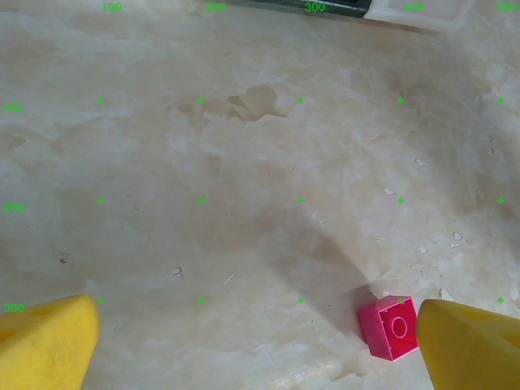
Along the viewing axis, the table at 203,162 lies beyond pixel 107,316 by 0.04 m.
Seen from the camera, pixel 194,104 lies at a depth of 0.21 m.
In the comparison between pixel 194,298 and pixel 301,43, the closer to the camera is pixel 194,298.
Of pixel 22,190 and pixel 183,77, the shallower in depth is pixel 22,190.
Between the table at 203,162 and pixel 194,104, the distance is 0.04 m.
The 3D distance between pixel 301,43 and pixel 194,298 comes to 0.21 m.
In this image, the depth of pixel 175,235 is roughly 0.19 m.
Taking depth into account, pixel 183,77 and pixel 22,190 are 0.12 m apart.
